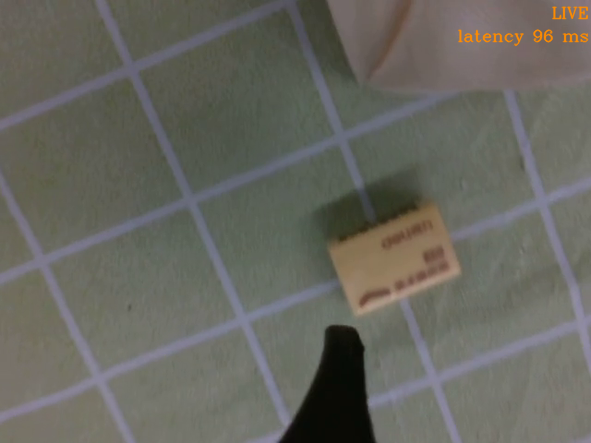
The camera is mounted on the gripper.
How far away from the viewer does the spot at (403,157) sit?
Roughly 17.2 cm

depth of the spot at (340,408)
Roughly 8.1 cm

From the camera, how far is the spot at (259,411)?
Roughly 18.4 cm

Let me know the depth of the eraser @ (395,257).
Roughly 17.0 cm

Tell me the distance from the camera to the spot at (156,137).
Roughly 16.6 cm

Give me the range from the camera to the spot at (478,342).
Roughly 18.3 cm

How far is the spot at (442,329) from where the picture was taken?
Roughly 18.2 cm

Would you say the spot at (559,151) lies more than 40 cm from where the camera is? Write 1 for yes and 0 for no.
0

